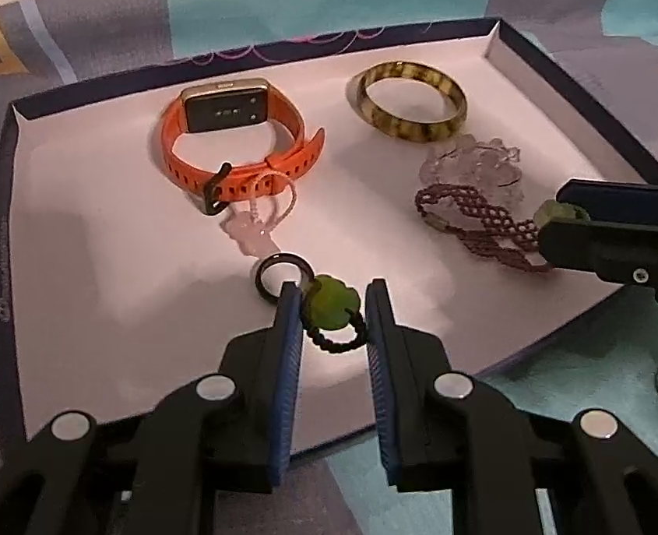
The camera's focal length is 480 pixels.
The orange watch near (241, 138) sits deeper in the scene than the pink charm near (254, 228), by 34 millimetres.
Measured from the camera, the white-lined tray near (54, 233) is 180 millimetres away.
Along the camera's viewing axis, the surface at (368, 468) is 149 millimetres out.
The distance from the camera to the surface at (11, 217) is 164 millimetres.
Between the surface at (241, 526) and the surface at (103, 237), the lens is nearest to the surface at (241, 526).
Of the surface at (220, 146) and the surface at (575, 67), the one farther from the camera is the surface at (575, 67).
